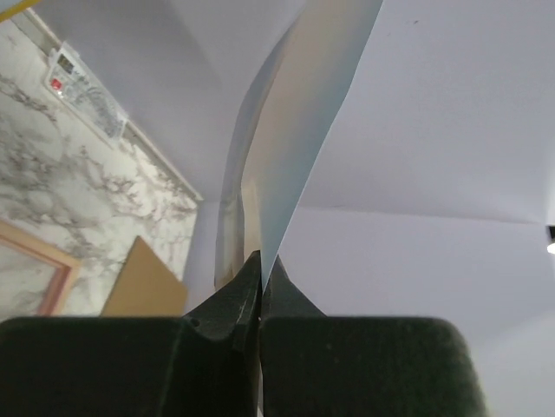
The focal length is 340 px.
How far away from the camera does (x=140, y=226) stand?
0.733m

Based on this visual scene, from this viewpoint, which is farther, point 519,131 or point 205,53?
point 519,131

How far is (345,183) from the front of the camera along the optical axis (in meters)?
0.791

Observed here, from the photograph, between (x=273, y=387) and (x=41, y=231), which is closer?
(x=273, y=387)

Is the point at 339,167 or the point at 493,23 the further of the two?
the point at 339,167

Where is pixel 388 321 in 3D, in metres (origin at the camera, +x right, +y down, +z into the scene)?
(0.011, 0.011, 0.033)

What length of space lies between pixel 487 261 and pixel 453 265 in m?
0.084

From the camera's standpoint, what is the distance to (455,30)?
14.60 inches

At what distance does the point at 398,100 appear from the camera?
0.492 metres

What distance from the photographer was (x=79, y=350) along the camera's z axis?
3.1 centimetres

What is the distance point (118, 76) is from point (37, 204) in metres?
0.242

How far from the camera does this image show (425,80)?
1.469 ft

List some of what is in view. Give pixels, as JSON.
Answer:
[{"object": "sheet", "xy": [295, 130]}]

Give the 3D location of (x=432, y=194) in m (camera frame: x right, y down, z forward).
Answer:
(0.346, -0.042, 0.772)

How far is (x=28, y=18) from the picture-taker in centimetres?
44.9

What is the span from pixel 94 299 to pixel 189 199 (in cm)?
40.4

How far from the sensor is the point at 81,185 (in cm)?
56.0

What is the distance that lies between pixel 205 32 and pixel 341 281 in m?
0.669
